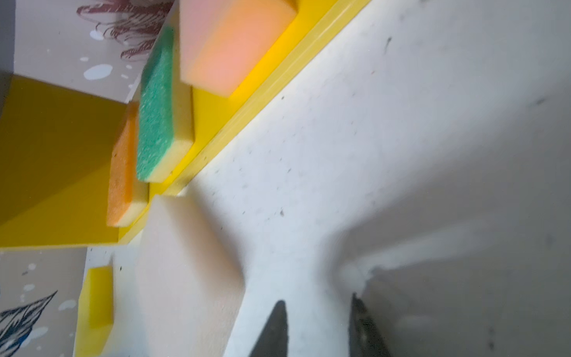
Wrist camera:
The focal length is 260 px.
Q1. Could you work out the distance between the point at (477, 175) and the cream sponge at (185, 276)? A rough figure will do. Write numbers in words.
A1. One hundred fifty-five millimetres.

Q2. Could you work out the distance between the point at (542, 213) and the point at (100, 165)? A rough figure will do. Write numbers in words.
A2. Four hundred forty-two millimetres.

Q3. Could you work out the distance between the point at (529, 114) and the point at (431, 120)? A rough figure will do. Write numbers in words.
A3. Twenty-six millimetres.

